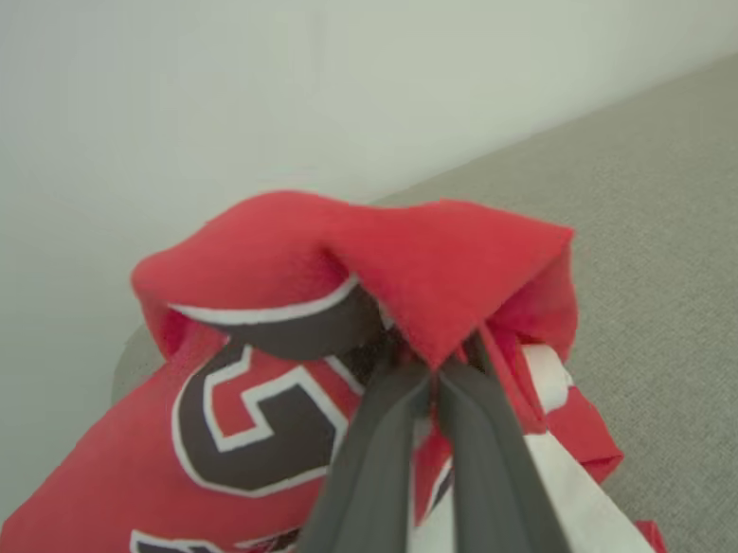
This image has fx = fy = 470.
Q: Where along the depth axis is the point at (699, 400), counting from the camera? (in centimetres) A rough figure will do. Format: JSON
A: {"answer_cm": 22}
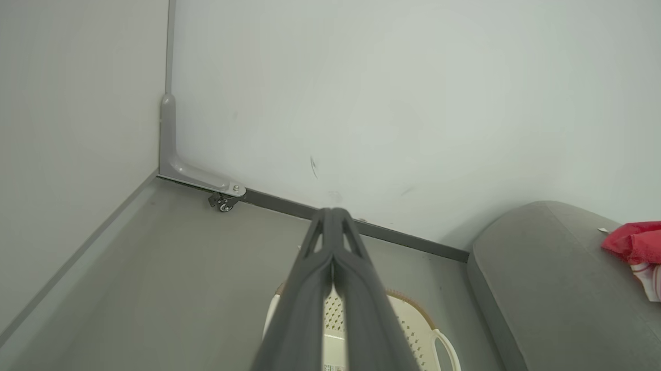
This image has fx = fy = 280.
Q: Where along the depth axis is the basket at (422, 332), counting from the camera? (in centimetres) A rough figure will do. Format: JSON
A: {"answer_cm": 48}
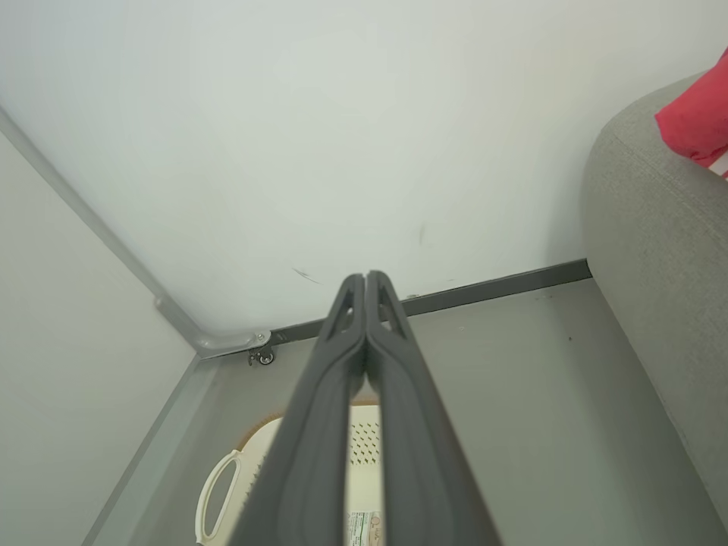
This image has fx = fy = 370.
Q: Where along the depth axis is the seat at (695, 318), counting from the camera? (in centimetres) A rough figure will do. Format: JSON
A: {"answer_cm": 28}
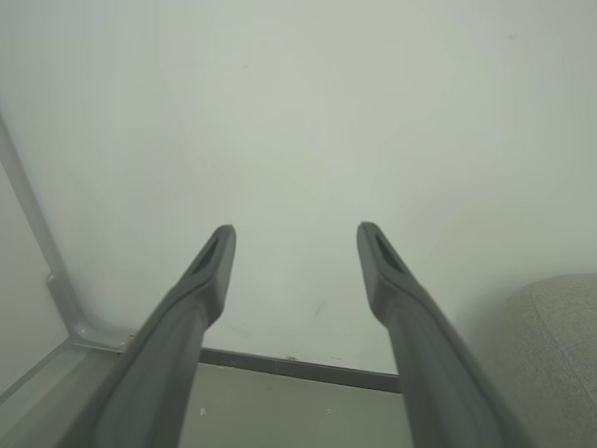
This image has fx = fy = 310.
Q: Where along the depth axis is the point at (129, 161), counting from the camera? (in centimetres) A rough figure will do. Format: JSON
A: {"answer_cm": 52}
